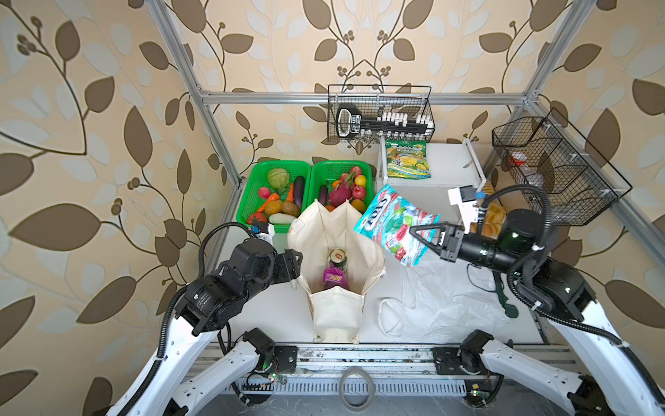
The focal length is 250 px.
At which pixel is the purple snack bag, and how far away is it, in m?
(332, 276), 0.783 m
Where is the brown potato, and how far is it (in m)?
(289, 208), 1.035 m
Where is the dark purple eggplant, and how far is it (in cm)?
(299, 182), 114.8 cm
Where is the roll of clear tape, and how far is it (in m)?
(364, 372), 0.746 m
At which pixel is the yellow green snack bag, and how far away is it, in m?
(409, 159), 0.779 m
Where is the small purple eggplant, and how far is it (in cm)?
(323, 192), 113.4 cm
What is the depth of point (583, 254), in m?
0.734
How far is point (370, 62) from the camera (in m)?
0.853
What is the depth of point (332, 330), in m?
0.787
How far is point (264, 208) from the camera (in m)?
1.080
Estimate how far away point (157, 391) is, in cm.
38.0
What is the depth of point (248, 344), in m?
0.645
